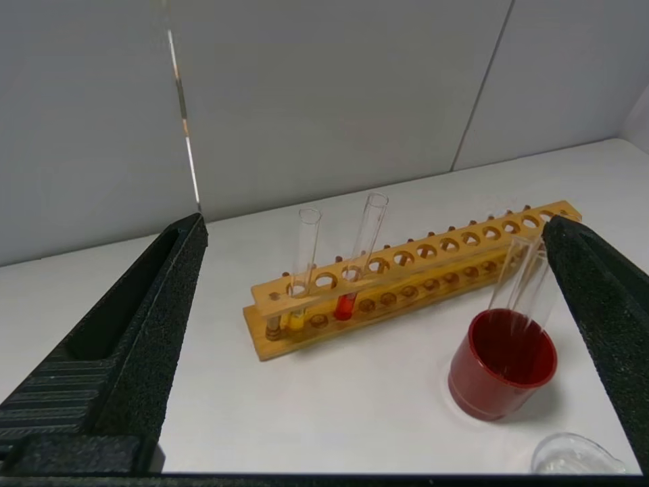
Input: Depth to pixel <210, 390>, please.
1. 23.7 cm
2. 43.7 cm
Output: 2. 43.7 cm
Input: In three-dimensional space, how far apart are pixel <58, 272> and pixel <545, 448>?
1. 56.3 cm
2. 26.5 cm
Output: 1. 56.3 cm
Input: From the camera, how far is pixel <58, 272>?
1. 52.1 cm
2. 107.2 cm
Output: 1. 52.1 cm
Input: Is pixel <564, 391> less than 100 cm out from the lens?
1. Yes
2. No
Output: 1. Yes
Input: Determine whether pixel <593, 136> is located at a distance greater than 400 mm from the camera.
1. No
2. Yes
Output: 2. Yes
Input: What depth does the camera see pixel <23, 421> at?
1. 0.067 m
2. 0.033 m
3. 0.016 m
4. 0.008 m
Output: 1. 0.067 m
